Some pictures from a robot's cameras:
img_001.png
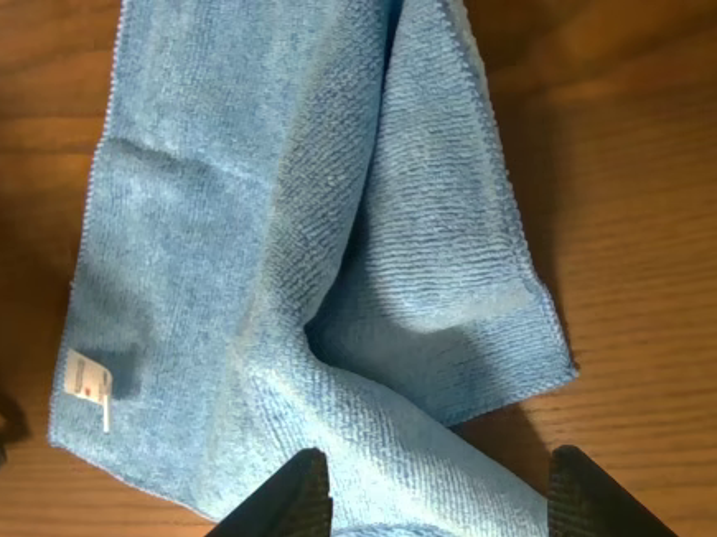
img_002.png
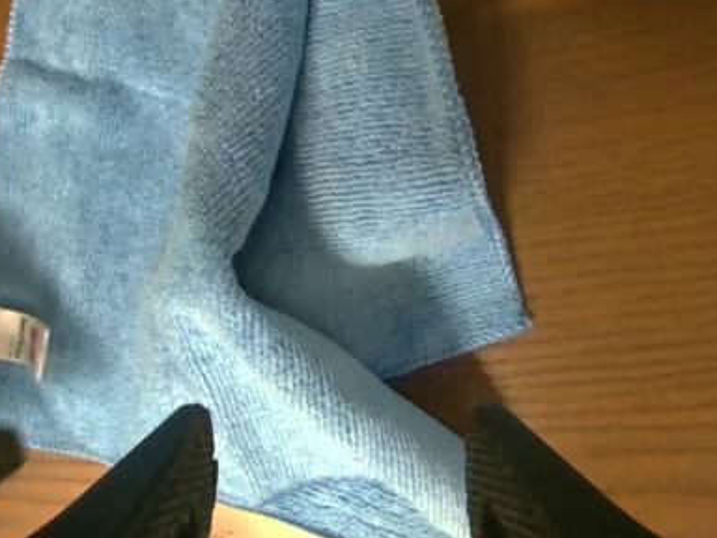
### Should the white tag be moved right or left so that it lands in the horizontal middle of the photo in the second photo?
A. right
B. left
A

